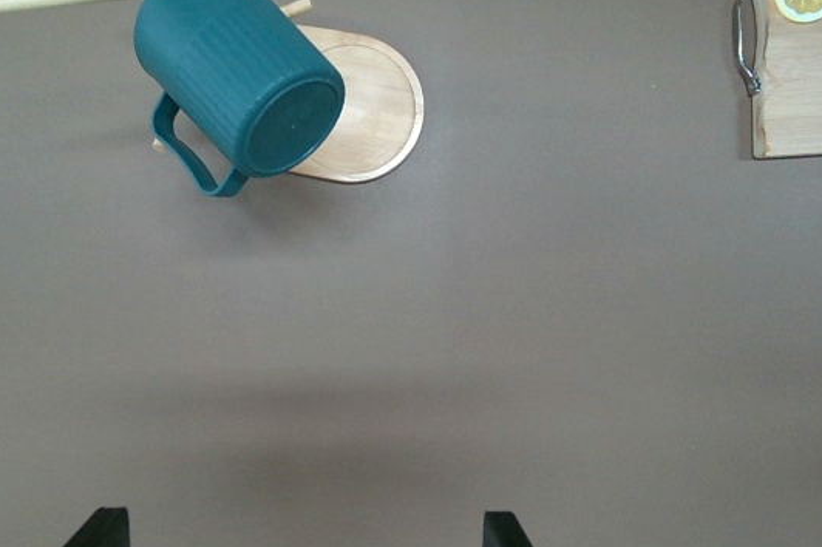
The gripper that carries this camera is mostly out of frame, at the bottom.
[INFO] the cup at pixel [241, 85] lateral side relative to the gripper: Left
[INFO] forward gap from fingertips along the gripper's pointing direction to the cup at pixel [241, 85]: 150 mm
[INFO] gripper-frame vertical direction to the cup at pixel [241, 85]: Up
